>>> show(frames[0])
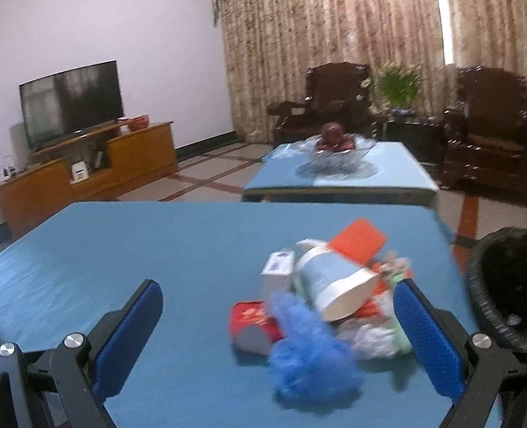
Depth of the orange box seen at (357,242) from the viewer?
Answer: 41.1 centimeters
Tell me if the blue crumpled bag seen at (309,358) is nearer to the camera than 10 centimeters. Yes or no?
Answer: no
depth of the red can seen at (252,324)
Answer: 29.5 centimeters
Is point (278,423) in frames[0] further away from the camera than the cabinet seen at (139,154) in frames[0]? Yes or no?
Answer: no
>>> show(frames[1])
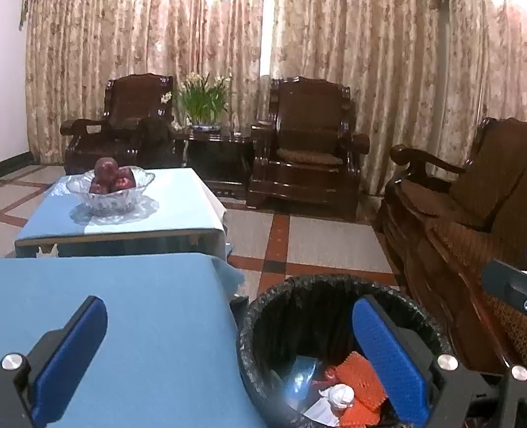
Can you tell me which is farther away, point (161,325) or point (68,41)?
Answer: point (68,41)
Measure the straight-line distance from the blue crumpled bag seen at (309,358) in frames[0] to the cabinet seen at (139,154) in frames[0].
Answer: 297.5 centimeters
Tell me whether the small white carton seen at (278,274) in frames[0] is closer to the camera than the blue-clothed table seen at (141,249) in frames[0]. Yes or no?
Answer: yes
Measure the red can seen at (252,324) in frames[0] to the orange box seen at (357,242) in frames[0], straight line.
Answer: 21.0 centimeters
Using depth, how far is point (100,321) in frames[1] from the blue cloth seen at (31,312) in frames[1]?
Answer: 46.9 centimeters
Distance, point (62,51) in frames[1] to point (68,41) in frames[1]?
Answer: 14.0 centimeters
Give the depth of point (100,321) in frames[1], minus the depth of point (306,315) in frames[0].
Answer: -14.6 centimeters
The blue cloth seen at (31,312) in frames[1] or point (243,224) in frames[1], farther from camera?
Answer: point (243,224) in frames[1]
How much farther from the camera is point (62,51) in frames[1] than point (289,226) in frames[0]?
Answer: 199.8 centimeters
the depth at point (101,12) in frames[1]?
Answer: 241.2 centimeters
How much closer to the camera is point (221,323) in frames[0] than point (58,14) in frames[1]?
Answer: 203.1 centimeters
